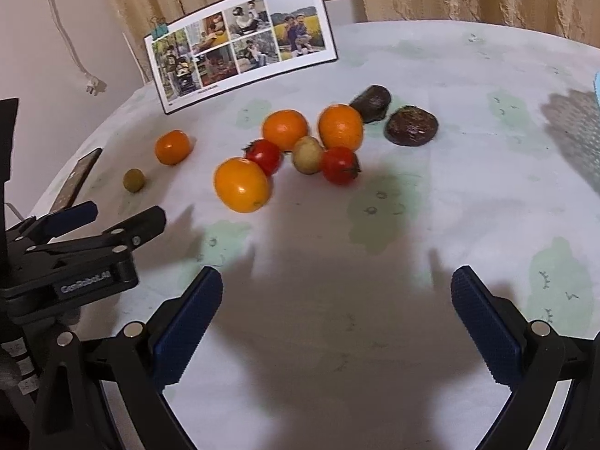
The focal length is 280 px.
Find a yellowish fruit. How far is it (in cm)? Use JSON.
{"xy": [307, 153], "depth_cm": 20.2}
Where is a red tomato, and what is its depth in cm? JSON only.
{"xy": [263, 153], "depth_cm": 20.9}
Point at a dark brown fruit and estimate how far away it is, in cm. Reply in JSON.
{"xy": [412, 126], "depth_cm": 20.5}
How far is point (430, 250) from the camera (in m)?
0.15
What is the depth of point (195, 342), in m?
0.08
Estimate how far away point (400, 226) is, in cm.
16.5
